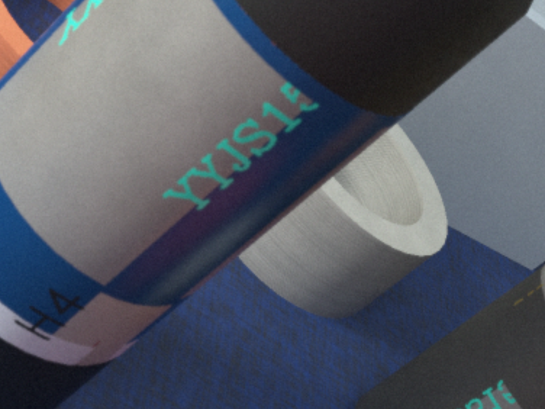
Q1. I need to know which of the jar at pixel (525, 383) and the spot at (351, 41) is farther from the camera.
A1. jar at pixel (525, 383)

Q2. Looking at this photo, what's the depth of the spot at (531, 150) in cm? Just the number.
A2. 62

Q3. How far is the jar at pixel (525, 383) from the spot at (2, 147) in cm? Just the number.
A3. 21

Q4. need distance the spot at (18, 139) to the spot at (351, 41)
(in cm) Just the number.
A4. 9

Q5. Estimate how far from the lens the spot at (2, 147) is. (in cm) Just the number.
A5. 30

